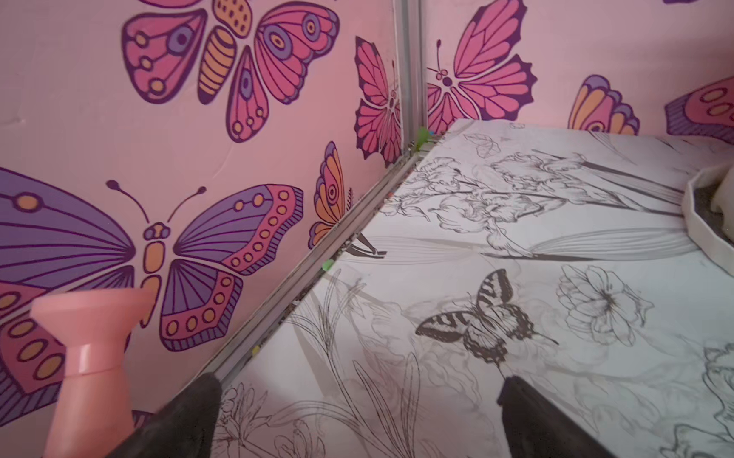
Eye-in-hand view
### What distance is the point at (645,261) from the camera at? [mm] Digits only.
228

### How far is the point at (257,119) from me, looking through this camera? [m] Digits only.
0.262

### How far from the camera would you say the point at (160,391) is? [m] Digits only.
0.247

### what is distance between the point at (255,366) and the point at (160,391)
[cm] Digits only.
10.5

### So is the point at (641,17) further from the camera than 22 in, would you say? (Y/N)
N

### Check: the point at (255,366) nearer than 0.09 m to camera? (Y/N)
N

